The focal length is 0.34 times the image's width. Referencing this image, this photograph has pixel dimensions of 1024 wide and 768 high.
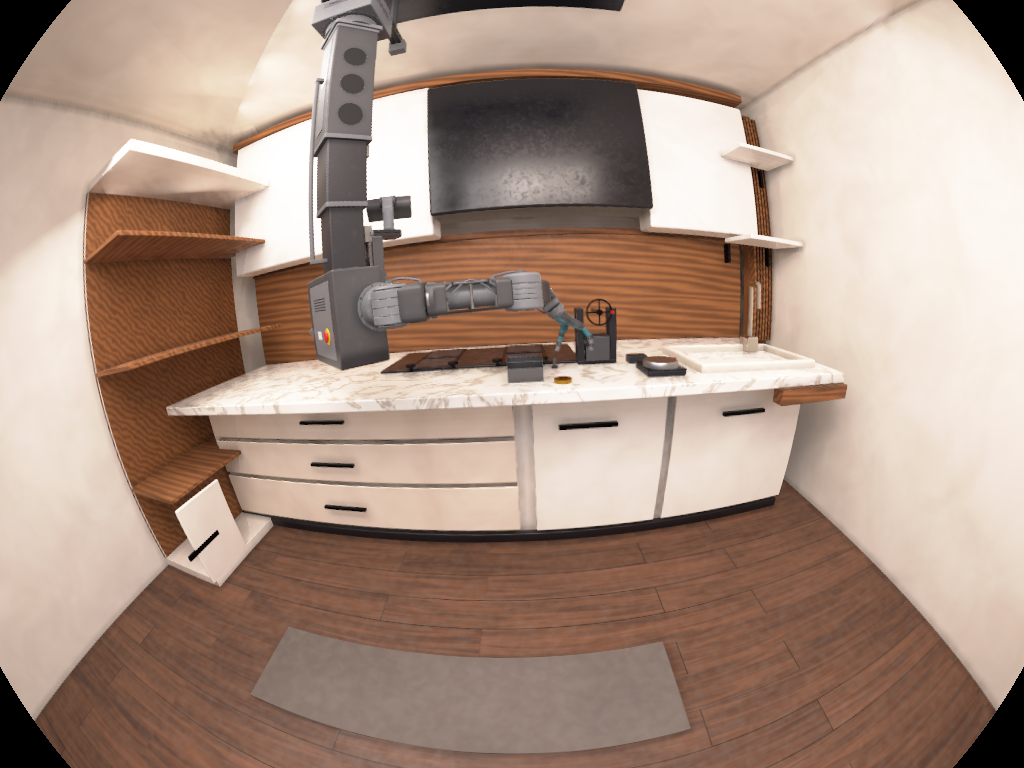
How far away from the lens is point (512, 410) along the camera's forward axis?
1510 mm

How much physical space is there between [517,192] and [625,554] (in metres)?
1.951

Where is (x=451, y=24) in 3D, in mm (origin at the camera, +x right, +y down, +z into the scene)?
(-300, -1781, 1075)

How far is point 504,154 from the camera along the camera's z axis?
5.387 ft

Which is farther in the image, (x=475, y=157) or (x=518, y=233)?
(x=518, y=233)

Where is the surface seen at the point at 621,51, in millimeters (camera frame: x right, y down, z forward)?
(627, -1905, 1308)

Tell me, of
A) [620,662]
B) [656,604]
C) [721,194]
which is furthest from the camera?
[721,194]

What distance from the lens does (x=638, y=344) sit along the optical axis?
2.011 m

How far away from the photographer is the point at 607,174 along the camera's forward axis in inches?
65.21

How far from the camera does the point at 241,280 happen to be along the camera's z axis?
215.6 centimetres

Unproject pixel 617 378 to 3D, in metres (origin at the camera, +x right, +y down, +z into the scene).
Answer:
(0.406, -0.021, 1.317)

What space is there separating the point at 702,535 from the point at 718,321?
55.94 inches

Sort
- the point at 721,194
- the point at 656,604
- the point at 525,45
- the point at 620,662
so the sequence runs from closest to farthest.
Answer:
1. the point at 620,662
2. the point at 656,604
3. the point at 525,45
4. the point at 721,194

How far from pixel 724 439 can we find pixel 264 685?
2320 mm

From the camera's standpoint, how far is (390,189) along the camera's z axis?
5.781 feet

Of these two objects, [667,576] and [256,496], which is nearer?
[667,576]

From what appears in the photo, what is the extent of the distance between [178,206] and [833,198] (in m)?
3.965

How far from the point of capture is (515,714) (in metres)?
0.787

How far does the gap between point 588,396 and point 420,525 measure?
1123 millimetres

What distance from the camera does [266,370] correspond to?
6.767ft

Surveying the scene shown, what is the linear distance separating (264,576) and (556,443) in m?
1.693

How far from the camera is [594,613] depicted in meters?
1.215

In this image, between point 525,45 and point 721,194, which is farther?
point 721,194
